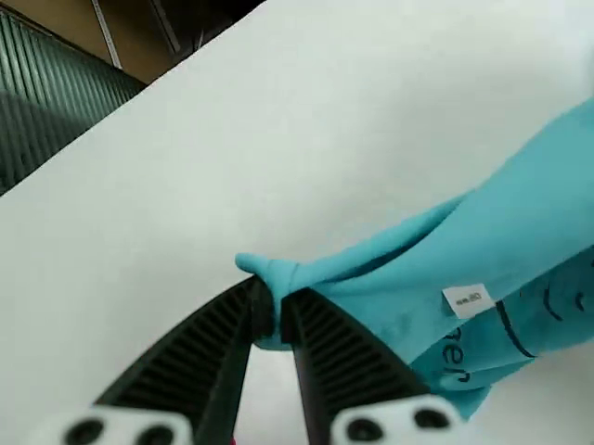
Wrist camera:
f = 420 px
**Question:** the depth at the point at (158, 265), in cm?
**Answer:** Approx. 38.3cm

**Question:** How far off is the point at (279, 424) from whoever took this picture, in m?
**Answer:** Approx. 0.321m

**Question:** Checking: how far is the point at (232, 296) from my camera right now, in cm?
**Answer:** Approx. 12.0cm

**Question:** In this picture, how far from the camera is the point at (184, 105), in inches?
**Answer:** Approx. 15.7in

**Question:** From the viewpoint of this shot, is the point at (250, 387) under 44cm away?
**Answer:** Yes

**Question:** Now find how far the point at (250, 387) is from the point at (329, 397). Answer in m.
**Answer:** Approx. 0.270m

